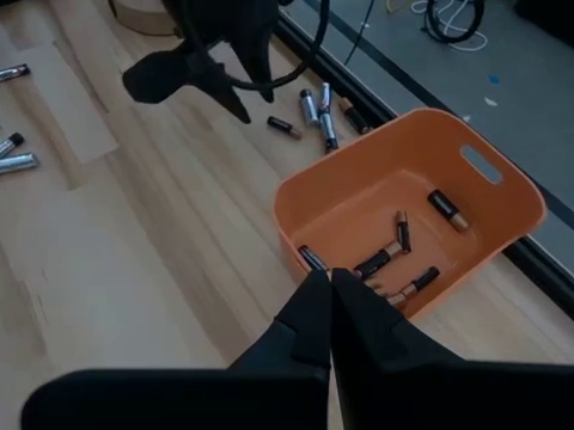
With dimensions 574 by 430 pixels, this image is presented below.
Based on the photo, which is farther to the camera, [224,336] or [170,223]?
[170,223]

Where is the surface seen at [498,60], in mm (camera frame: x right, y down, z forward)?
(1021, -749, 1893)

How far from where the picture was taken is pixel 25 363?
297 mm

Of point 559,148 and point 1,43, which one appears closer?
point 1,43

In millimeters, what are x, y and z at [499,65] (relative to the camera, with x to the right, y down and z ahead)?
(1016, -718, 1873)

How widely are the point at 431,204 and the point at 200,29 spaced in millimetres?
274

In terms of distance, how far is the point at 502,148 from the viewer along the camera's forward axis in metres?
1.600

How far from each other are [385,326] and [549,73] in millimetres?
2291

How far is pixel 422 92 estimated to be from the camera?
1.734 meters

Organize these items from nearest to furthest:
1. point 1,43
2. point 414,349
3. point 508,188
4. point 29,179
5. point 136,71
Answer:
1. point 414,349
2. point 136,71
3. point 508,188
4. point 29,179
5. point 1,43

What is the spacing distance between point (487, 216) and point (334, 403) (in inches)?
8.63

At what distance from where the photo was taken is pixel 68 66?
0.462 meters

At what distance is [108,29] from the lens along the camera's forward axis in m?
0.502

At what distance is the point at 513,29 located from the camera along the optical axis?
6.667 feet

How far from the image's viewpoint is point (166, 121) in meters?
0.432

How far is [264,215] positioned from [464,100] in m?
1.648

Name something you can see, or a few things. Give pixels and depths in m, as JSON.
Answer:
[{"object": "bin", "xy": [404, 231], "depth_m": 0.372}]

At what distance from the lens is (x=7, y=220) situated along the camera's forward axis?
14.01 inches
